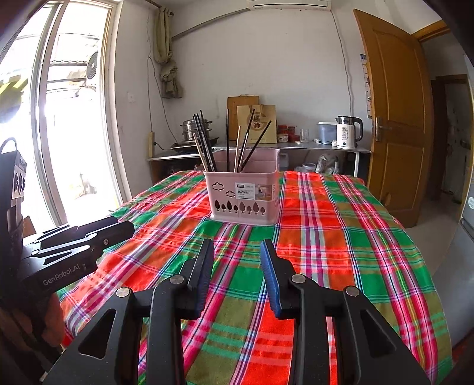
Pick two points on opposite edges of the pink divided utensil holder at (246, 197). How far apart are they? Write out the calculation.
Real span ≈ 14.7 cm
Edge pixels: (207, 187), (279, 186)
Apparent span = √((279 - 207)² + (187 - 186)²) = 72 px
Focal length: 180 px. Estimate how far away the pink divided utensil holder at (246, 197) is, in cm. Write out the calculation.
Distance = focal length × real span / apparent span = 180 × 14.7 / 72 = 36.8 cm
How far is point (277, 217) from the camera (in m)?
0.38
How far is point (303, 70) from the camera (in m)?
1.29
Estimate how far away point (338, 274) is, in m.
0.22
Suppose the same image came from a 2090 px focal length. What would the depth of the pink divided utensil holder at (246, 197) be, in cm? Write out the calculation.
Distance = focal length × real span / apparent span = 2090 × 14.7 / 72 = 426.7 cm
